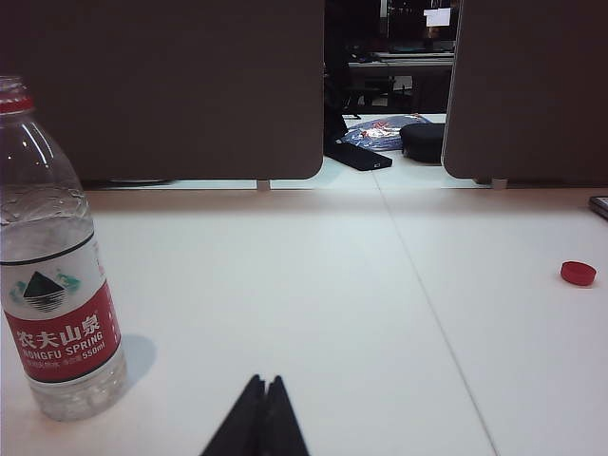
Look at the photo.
the spot at pixel (x=143, y=304) compared to the spot at pixel (x=2, y=106), nearer	The spot at pixel (x=2, y=106).
depth at the spot at pixel (x=86, y=249)	10.8 in.
true distance the spot at pixel (x=2, y=106) to the spot at pixel (x=536, y=156)	29.5 in.
range delta the spot at pixel (x=536, y=156) minus the spot at pixel (x=370, y=335)	13.3 in.
the spot at pixel (x=5, y=337) camera depth	15.5 in.
the spot at pixel (x=29, y=44) distance from lens	25.6 in.
